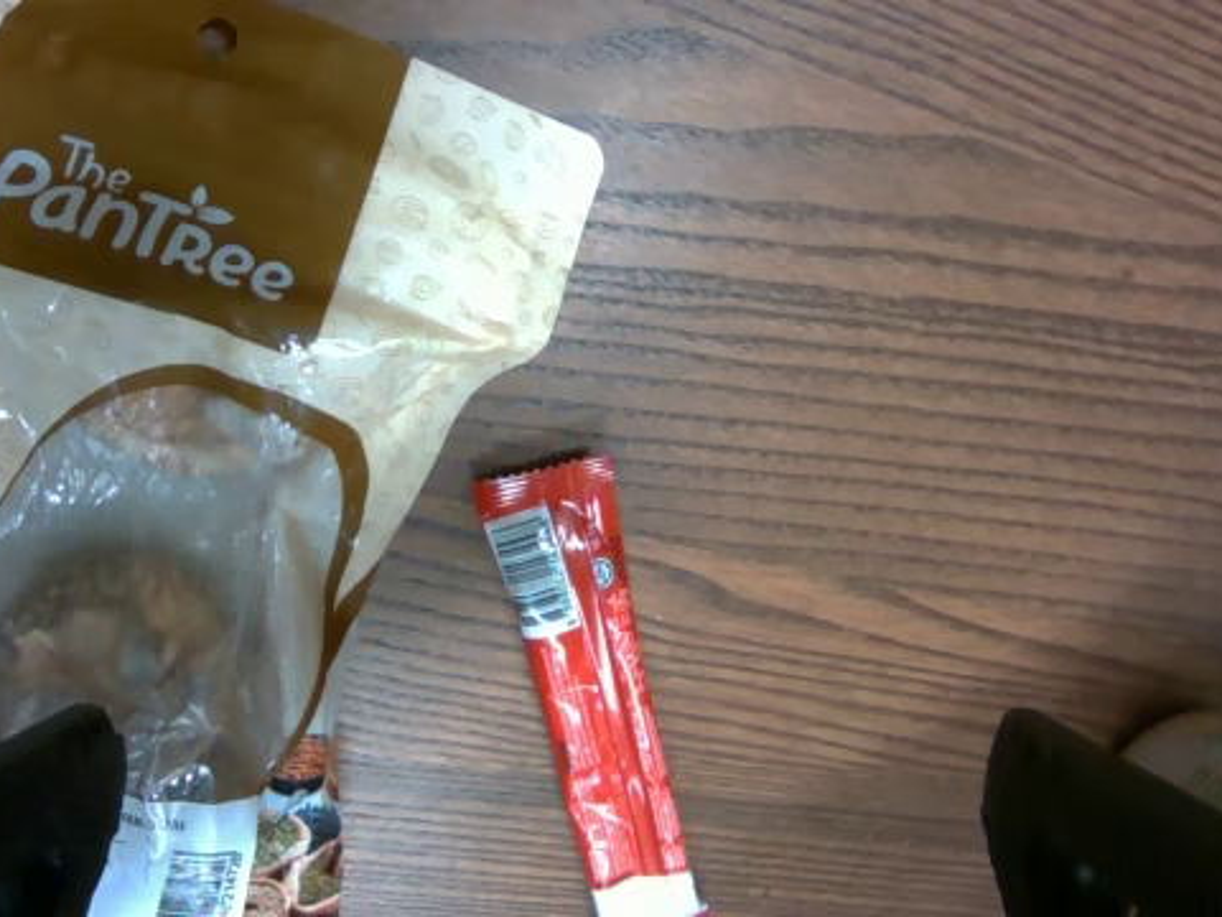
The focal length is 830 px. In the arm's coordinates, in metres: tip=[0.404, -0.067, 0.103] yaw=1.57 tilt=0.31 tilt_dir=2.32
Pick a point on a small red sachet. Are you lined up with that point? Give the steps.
Small red sachet: at (551, 513)
Spot straight below the gripper: (435, 491)
Error right in the picture ≈ 0.027 m
Error up in the picture ≈ -0.004 m
Picture right, in the arm's axes = (cos(yaw), sin(yaw)) = (cos(1.57), sin(1.57)) = (0.001, 1.000)
Picture up, in the arm's axes = (-sin(yaw), cos(yaw)) = (-1.000, 0.001)
Move = error right × picture right + error up × picture up = 0.027 × (0.001, 1.000) + (-0.004) × (-1.000, 0.001) = (0.004, 0.027) m
Target = tip + move = (0.404, -0.067) + (0.004, 0.027) = (0.408, -0.040) m
Length of the move = √(0.004² + 0.027²) = 0.027 m
Lined up (within 0.02 m)? 0.027 ≥ 0.02, so no
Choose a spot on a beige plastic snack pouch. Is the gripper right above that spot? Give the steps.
Beige plastic snack pouch: at (154, 240)
Spot straight below the gripper: (435, 491)
Error right in the picture ≈ -0.052 m
Error up in the picture ≈ 0.058 m
Picture right, in the arm's axes = (cos(yaw), sin(yaw)) = (cos(1.57), sin(1.57)) = (0.001, 1.000)
Picture up, in the arm's axes = (-sin(yaw), cos(yaw)) = (-1.000, 0.001)
Move = error right × picture right + error up × picture up = -0.052 × (0.001, 1.000) + 0.058 × (-1.000, 0.001) = (-0.058, -0.052) m
Target = tip + move = (0.404, -0.067) + (-0.058, -0.052) = (0.346, -0.119) m
Length of the move = √((-0.058)² + (-0.052)²) = 0.078 m
Lined up (within 0.02 m)? 0.078 ≥ 0.02, so no
